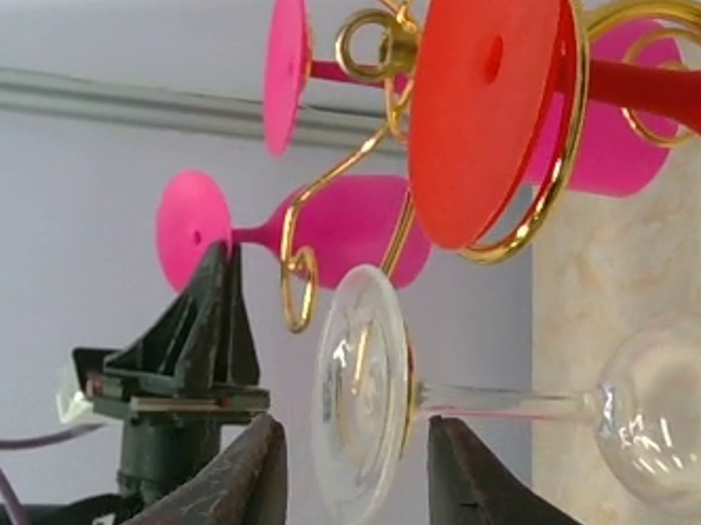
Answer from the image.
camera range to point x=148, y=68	776 mm.
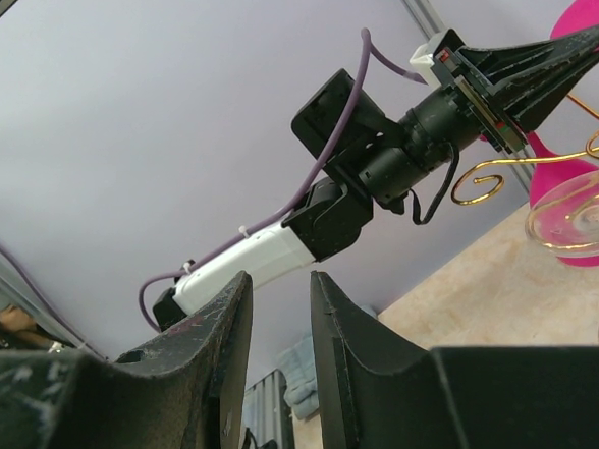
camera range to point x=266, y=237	414 mm.
